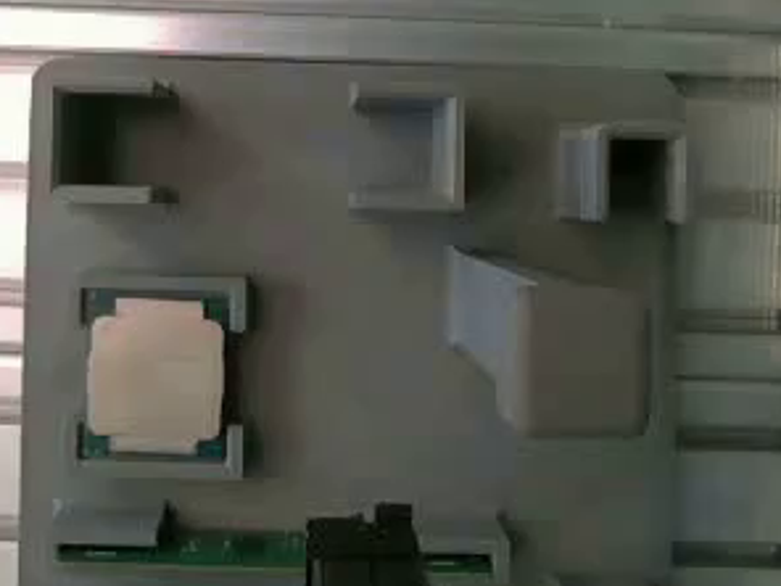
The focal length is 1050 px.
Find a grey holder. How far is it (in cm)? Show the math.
Pixel: (560, 344)
Opposite edges: (548, 273), (548, 436)
Span in the image = 436 - 273 = 163 px
Actual span ≈ 3.3 cm
Distance from the camera = focal length * actual span / span in the image = 1050 * 3.3 / 163 = 21.3 cm
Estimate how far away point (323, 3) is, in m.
0.361
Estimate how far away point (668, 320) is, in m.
0.352
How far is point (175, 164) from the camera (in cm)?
35.2
